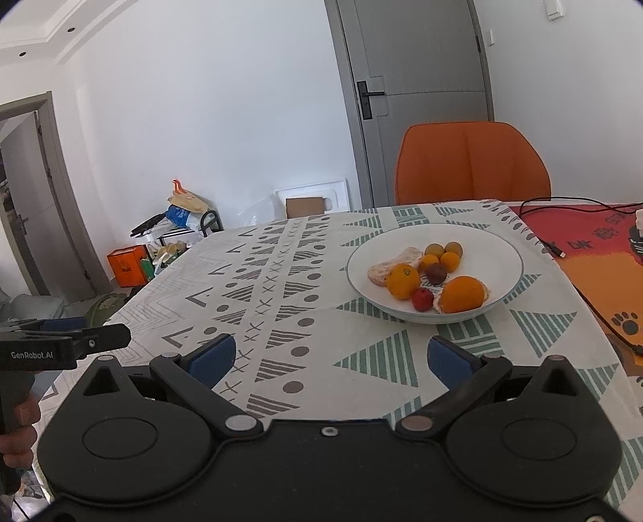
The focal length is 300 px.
est. distance the grey door located at (418, 80) to the dark plum-like fruit located at (436, 273) = 61 inches.
farther of the patterned tablecloth located at (289, 281) and the surface at (358, 195) = The surface at (358, 195).
more remote of the orange chair located at (472, 161) and the bowl located at (498, 245) = The orange chair.
